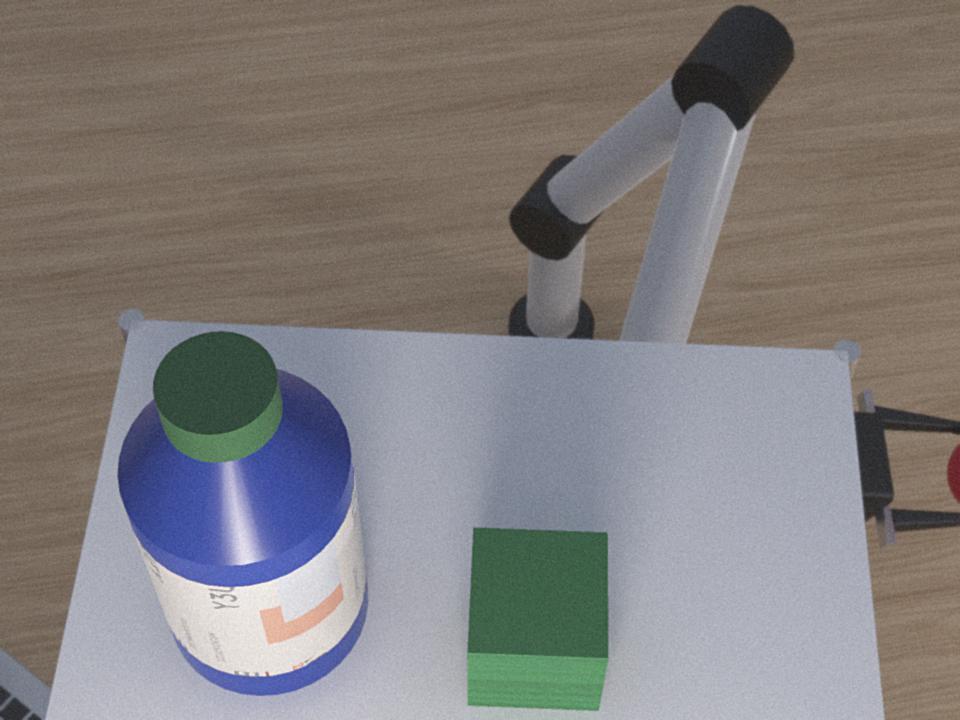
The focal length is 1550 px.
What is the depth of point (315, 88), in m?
1.429
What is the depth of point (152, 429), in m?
0.392
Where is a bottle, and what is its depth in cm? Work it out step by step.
Location: (246, 516)
Endpoints: (141, 550), (353, 474)
Span in pixels = √((353 - 141)² + (550 - 474)²) = 225 px
Physical span ≈ 5.8 cm
Depth = focal length · physical span / span in pixels = 1550 · 5.8 / 225 = 40.0 cm
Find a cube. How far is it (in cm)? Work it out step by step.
Location: (538, 619)
Endpoints: (535, 708), (542, 530)
Span in pixels = √((542 - 535)² + (708 - 530)²) = 178 px
Physical span ≈ 5.3 cm
Depth = focal length · physical span / span in pixels = 1550 · 5.3 / 178 = 46.2 cm
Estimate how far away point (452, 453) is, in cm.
50.7
